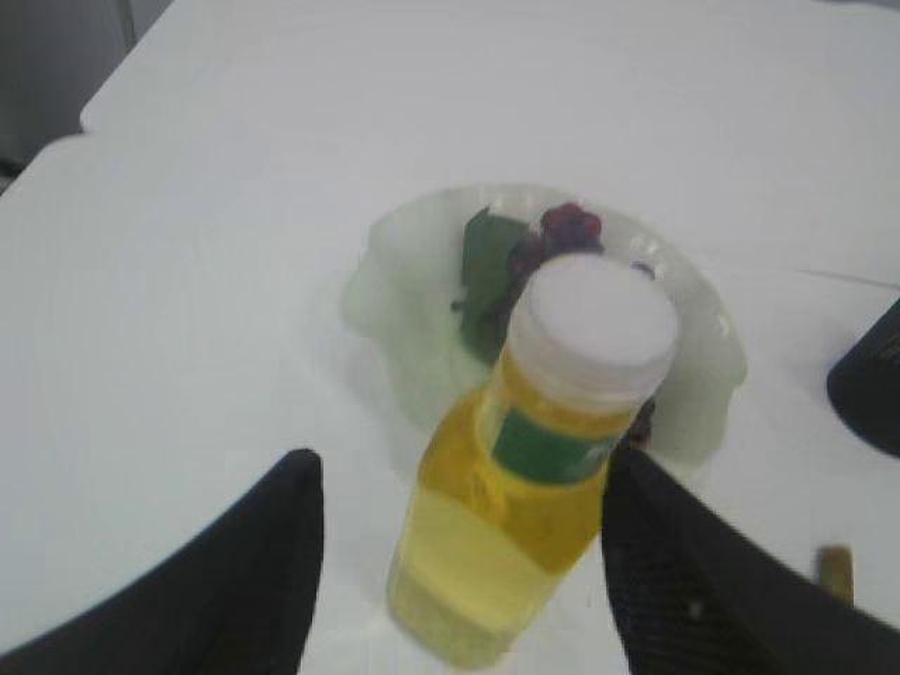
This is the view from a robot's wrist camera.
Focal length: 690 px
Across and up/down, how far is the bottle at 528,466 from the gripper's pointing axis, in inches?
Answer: 0.8 inches right / 1.5 inches down
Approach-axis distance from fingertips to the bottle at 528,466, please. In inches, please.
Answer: 2.7 inches
